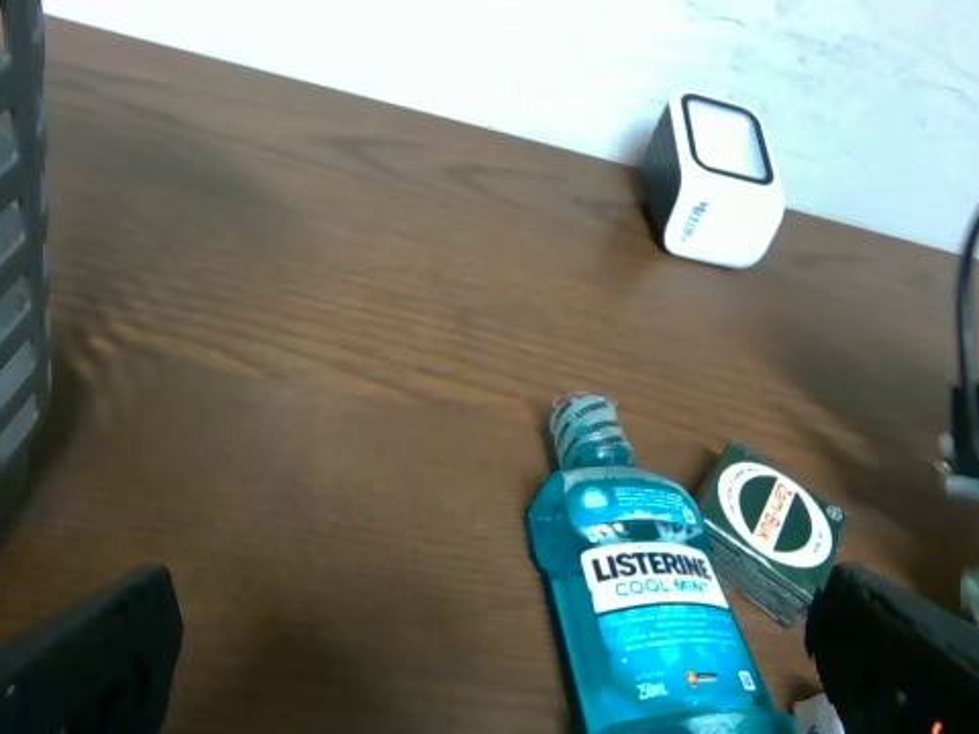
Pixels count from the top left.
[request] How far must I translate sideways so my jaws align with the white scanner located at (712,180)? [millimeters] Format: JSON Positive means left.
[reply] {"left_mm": -157}
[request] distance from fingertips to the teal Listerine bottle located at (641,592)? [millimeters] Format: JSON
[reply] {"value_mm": 159}
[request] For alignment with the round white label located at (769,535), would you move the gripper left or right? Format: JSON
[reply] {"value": "right"}
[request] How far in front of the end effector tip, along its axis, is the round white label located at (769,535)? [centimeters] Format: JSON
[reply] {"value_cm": 15.8}
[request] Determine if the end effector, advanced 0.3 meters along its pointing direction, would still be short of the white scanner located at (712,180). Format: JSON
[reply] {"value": true}
